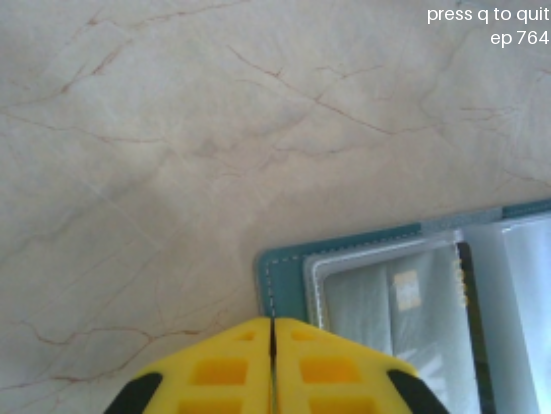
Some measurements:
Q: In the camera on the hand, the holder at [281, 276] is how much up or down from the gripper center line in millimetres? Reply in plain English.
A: Looks like 13 mm up.
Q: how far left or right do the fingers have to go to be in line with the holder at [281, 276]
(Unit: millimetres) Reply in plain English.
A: Looks like 2 mm to the right.
